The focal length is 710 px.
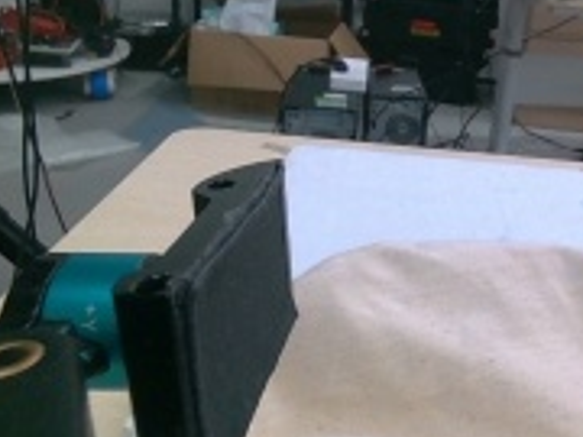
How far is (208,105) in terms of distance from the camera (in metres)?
2.81

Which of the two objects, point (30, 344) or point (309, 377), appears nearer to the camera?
point (30, 344)

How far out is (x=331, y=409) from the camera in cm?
19.6

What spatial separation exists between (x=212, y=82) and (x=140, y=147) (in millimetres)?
463

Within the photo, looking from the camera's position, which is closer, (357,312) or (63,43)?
(357,312)

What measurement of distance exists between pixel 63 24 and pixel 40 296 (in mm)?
2869

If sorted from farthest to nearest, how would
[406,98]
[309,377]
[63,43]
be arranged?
[63,43], [406,98], [309,377]

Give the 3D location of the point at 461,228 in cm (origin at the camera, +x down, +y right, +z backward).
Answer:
(0.5, 9.1, -36.9)

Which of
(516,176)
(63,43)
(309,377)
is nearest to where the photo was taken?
(309,377)

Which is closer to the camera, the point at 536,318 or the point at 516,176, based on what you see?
the point at 536,318

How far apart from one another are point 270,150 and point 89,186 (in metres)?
1.72

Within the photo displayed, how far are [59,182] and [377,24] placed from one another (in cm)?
142.0

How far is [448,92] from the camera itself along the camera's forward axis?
9.533 feet

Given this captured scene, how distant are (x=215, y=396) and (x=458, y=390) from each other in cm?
13.1

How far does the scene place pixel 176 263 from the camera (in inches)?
3.03

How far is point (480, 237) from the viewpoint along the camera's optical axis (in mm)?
358

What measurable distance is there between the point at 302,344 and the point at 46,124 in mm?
2545

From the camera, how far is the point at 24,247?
1.30 metres

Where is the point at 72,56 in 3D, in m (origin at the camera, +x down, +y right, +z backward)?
(-0.608, -0.791, -2.801)

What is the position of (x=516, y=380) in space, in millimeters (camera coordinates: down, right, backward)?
(47, 64, -195)

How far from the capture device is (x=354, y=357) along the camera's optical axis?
19.7 centimetres

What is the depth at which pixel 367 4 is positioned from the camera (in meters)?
2.86

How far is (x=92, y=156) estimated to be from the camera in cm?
233.4
